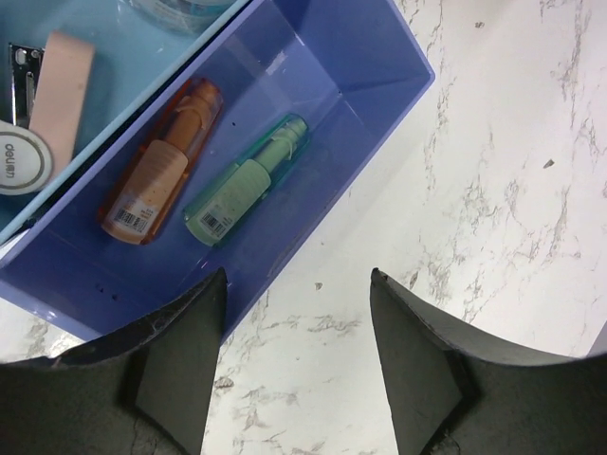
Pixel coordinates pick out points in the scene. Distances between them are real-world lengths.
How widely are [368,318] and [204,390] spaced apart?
0.547 ft

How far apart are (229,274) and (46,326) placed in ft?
0.30

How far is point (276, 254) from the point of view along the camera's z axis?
0.16m

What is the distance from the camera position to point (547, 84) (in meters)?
0.31

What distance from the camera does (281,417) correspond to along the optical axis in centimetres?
24.2

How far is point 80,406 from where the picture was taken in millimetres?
53

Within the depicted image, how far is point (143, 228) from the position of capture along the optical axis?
16.7cm

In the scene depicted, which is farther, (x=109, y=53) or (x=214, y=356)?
(x=109, y=53)

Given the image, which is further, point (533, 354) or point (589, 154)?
point (589, 154)

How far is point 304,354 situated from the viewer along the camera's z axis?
0.24 m

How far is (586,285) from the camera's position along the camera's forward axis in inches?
15.27

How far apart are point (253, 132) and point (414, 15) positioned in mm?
140

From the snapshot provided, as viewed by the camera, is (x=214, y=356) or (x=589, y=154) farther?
(x=589, y=154)

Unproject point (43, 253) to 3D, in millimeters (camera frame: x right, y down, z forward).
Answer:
(-100, 10, 142)

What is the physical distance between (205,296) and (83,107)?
111 millimetres

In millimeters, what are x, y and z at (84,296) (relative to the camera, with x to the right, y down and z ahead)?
(-84, 26, 143)

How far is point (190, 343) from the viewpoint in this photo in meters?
0.10

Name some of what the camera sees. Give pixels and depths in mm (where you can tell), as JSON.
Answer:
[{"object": "clear roll", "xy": [182, 9]}, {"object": "purple-blue bin", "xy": [332, 104], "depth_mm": 218}]
